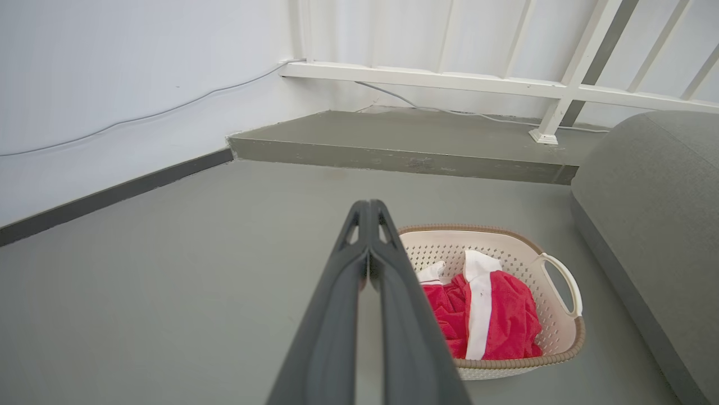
- What's the depth to the spot at pixel <328, 98>? Measure in cm.
- about 96.8 cm
- dist the spot at pixel <148, 243> to the spot at pixel <218, 334>? Measure in cm.
- about 29.9 cm
- need distance the spot at pixel <136, 131> to the spot at pixel <328, 98>
Measure in cm.
- about 57.1 cm
- Which object, the spot at pixel <218, 334> or the spot at pixel <301, 202>, has more distance to the camera?
- the spot at pixel <301, 202>
- The spot at pixel <177, 108> is how far from the spot at pixel <596, 67>? Measure in cm.
- about 131.5 cm
- what is distance of the spot at pixel <148, 243> to the camera
Measure in cm.
- about 60.3 cm
